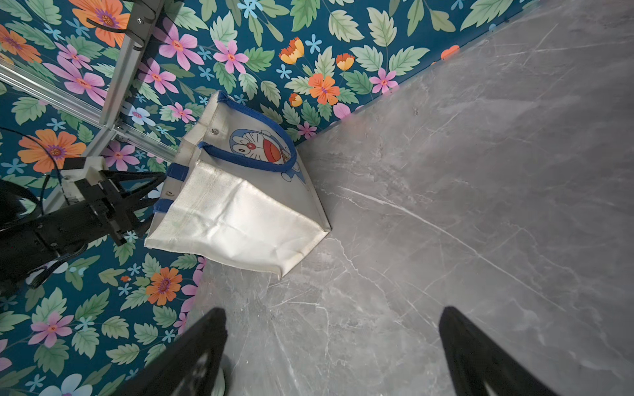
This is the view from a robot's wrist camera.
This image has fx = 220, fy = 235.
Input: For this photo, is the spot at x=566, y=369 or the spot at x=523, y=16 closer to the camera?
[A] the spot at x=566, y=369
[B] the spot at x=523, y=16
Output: [A] the spot at x=566, y=369
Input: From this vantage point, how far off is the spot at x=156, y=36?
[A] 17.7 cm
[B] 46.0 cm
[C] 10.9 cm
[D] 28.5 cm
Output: [B] 46.0 cm
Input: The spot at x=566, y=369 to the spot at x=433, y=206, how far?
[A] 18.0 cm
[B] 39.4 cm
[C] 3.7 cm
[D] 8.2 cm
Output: [A] 18.0 cm
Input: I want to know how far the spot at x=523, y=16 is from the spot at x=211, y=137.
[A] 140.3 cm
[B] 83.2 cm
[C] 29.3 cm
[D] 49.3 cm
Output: [D] 49.3 cm
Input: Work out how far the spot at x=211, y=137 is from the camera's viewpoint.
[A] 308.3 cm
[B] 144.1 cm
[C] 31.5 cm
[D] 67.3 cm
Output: [C] 31.5 cm
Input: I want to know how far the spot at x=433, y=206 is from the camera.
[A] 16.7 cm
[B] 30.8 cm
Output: [B] 30.8 cm
